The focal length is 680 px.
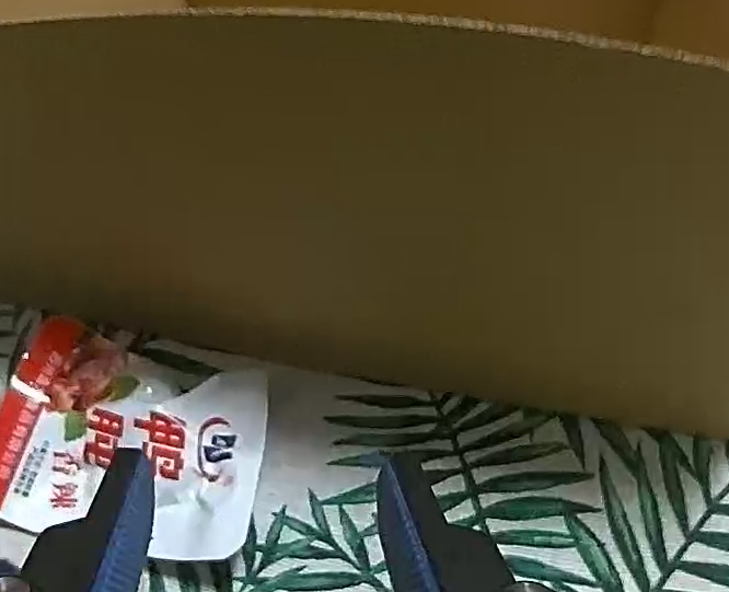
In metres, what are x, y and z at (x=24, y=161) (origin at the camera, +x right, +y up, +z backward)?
(-0.093, 0.038, -0.166)

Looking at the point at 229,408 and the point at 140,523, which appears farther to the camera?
the point at 229,408

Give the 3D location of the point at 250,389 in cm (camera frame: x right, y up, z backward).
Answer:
(-3.3, -2.7, -19.5)

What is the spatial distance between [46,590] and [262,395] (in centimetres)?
12.1

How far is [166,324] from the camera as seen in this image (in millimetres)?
213

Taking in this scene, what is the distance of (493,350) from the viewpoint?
18.3 cm

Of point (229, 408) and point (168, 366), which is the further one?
point (168, 366)

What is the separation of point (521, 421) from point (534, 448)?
0.40 inches

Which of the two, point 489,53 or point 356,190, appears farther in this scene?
point 356,190

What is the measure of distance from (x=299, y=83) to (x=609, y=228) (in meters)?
0.072

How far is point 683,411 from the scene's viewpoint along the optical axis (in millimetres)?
184

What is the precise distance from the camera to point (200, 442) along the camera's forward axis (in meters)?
0.180

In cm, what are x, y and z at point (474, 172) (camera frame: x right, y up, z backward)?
(2.3, 2.5, -13.8)

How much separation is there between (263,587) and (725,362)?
0.450 ft

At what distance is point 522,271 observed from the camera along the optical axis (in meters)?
0.157

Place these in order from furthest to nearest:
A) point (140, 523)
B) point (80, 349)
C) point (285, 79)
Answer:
point (80, 349)
point (285, 79)
point (140, 523)

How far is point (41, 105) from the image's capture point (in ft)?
0.487

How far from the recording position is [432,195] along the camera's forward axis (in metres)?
0.145

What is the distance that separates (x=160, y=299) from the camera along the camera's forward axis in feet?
0.667

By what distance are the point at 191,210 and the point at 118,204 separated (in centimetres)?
2.3

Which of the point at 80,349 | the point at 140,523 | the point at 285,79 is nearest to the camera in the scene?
the point at 140,523

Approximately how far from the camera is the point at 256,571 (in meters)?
0.168

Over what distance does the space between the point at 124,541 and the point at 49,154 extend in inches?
4.48
